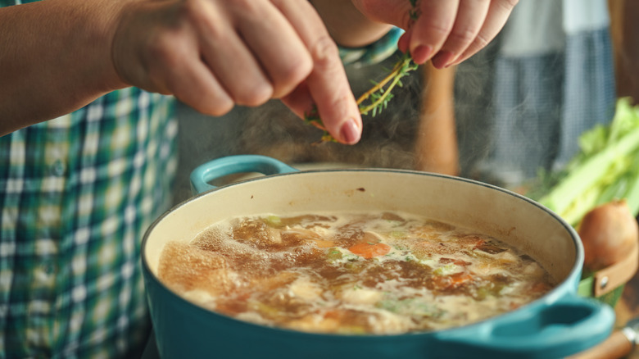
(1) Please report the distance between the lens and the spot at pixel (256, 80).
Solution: 0.398 metres
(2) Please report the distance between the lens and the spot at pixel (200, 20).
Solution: 0.390 metres
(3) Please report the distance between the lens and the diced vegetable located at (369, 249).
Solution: 0.500 metres
